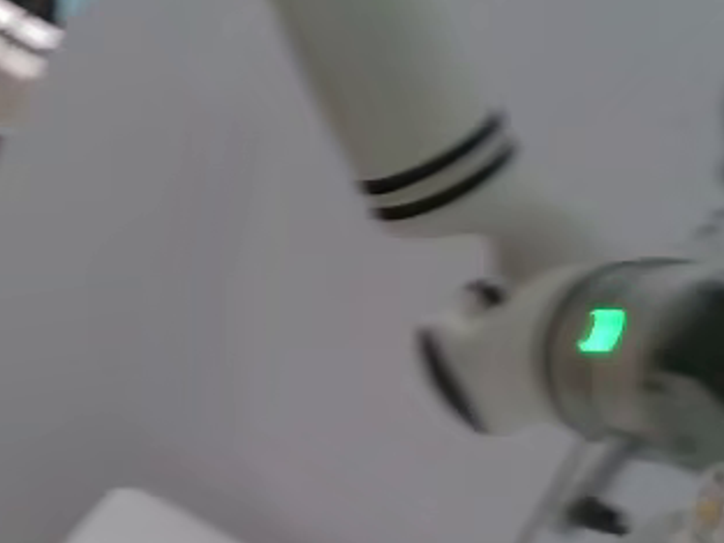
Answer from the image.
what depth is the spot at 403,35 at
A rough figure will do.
0.46 meters
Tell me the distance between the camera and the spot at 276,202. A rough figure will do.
0.81 meters
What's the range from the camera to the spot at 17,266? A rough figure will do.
0.83 meters
